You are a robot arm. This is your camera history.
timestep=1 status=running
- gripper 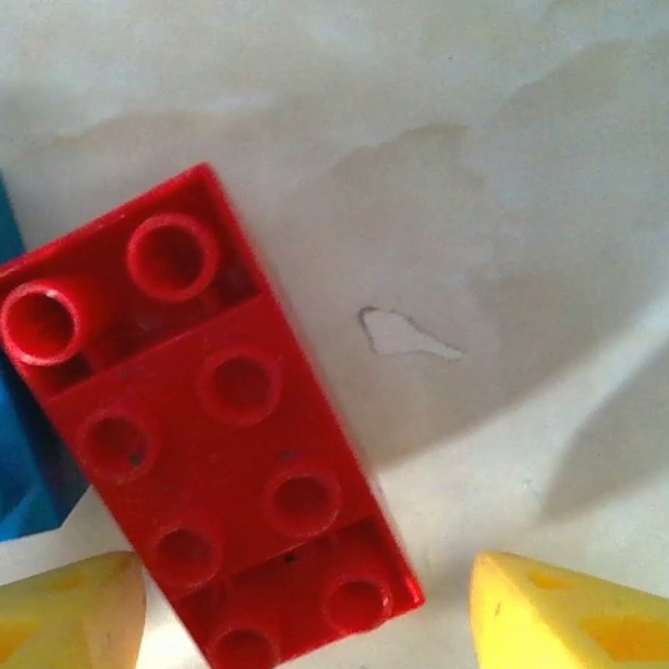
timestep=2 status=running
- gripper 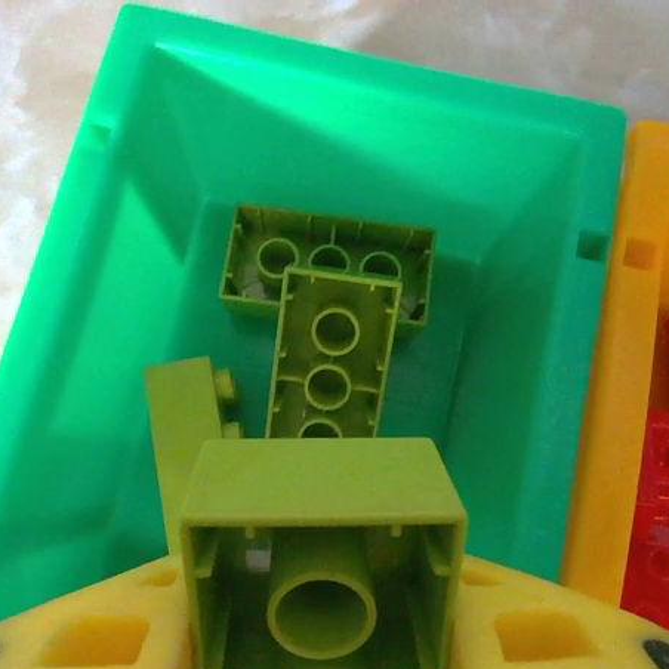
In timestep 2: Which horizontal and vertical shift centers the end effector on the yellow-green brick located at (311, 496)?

0.0cm to the right; 2.7cm up

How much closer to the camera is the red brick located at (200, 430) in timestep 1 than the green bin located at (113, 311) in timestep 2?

7.3cm

